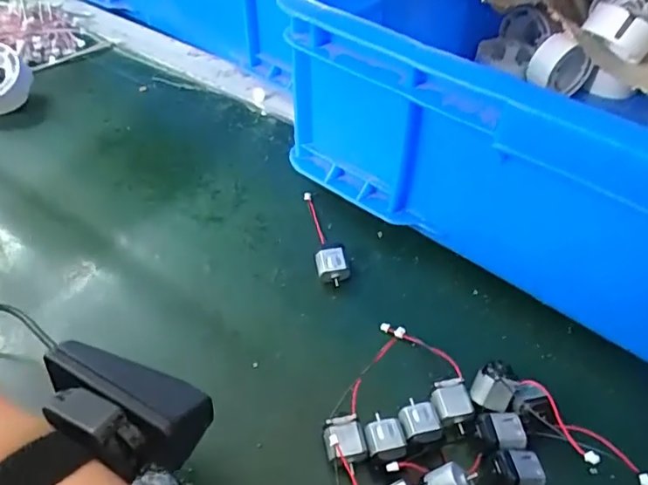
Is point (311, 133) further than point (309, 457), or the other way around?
point (311, 133)

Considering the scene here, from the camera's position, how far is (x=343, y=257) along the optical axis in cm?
34.2

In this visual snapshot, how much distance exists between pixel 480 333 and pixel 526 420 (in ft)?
0.198

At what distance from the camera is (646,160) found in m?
0.209

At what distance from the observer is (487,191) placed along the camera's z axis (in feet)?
0.986

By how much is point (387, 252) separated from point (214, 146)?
176 mm

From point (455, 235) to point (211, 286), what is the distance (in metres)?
0.158

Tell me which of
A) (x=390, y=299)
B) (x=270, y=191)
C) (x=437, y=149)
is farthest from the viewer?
(x=270, y=191)

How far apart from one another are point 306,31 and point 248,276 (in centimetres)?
15.4

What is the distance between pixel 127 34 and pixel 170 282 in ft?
1.086

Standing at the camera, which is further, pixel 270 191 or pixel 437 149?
pixel 270 191

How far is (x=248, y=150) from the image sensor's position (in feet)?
1.425

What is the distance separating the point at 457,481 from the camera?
0.814ft

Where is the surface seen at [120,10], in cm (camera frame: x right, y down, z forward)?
(-22.3, -25.5, 59.2)

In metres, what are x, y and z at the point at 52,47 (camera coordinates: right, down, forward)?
(-0.265, -0.191, 0.529)

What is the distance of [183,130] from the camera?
1.512ft

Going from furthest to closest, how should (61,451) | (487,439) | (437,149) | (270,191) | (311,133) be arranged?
(270,191) → (311,133) → (437,149) → (487,439) → (61,451)

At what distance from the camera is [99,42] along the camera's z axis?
1.789ft

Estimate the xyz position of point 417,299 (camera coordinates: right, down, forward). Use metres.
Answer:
(0.058, 0.036, 0.337)

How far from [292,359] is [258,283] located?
0.194ft

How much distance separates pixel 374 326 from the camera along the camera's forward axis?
0.325 m

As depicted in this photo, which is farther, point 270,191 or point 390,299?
point 270,191

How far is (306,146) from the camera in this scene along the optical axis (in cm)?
38.1
